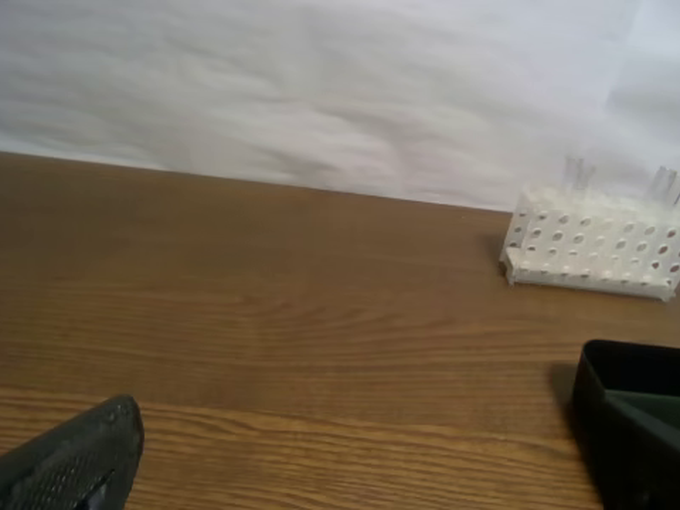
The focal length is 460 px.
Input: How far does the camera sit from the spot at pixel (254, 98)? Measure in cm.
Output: about 59.6 centimetres
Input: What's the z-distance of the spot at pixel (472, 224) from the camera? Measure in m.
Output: about 0.597 metres
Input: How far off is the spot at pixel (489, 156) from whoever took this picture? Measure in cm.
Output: about 60.9 centimetres
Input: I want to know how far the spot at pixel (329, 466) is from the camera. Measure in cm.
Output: about 28.1 centimetres
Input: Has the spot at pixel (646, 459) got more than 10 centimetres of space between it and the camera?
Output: no
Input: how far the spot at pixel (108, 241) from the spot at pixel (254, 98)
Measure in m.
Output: about 0.255 metres
